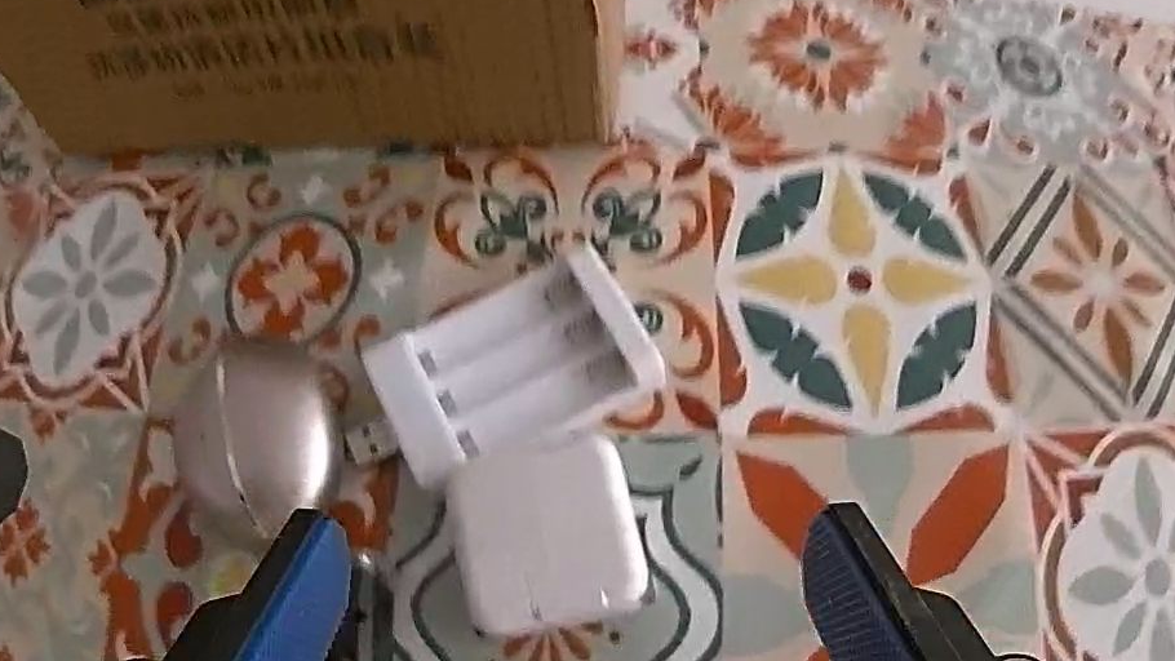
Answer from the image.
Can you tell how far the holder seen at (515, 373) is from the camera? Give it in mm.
223 mm.
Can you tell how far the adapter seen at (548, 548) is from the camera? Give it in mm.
181 mm.
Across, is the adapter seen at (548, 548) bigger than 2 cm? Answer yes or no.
Yes.
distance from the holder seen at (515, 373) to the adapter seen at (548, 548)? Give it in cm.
5.8 cm.
